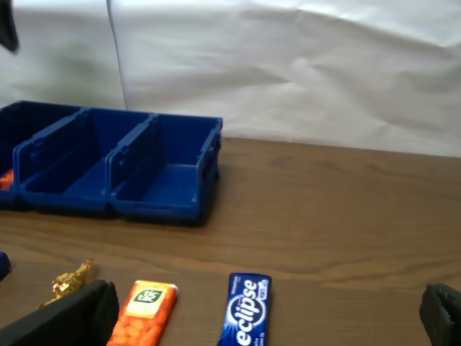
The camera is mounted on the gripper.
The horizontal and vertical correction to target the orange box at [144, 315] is 103 mm left and 140 mm down.
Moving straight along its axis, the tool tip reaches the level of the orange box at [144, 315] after 103 mm.
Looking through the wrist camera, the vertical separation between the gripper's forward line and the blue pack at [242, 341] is 144 mm down.
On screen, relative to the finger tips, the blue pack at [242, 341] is lower.
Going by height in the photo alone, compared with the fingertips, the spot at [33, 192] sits higher.
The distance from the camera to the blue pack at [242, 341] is 243 mm.
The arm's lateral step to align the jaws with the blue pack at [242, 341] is 25 mm left.
